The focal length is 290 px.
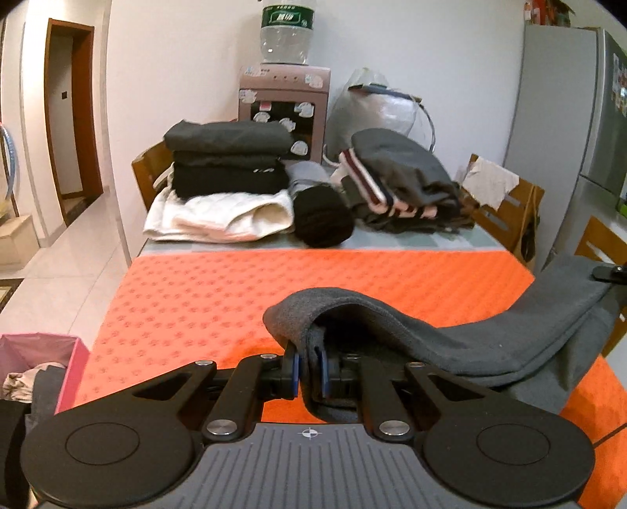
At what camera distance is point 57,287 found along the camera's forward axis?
145.1cm

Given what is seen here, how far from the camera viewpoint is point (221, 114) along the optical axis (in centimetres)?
95.8

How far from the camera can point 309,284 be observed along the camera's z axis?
1.425 ft

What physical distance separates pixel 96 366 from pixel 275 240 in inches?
14.51

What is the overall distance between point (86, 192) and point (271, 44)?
338.2 cm

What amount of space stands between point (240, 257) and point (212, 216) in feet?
0.294

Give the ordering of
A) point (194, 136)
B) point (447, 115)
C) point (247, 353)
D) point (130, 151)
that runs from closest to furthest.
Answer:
point (247, 353) → point (194, 136) → point (130, 151) → point (447, 115)

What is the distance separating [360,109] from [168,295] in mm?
748

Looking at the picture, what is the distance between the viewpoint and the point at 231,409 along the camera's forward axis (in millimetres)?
67

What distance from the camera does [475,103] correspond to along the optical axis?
1.056m

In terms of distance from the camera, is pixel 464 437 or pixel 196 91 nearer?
pixel 464 437

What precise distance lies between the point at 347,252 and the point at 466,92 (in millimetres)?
1141

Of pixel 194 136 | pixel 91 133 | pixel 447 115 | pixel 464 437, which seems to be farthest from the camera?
pixel 91 133

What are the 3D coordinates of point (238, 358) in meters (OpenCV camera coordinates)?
(-0.080, 0.097, 0.314)

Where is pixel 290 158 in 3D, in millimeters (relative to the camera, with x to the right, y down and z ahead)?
(-61, -361, 884)

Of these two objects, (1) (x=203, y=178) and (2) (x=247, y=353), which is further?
(1) (x=203, y=178)

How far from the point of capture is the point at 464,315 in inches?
15.76

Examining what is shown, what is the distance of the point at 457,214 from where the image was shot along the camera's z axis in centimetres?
62.4

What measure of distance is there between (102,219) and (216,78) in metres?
2.187

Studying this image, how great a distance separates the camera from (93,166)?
2646 millimetres

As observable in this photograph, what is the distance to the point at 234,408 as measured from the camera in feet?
0.222

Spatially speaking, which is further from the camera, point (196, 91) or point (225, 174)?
point (196, 91)

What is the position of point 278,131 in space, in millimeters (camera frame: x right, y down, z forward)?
(-61, -280, 534)
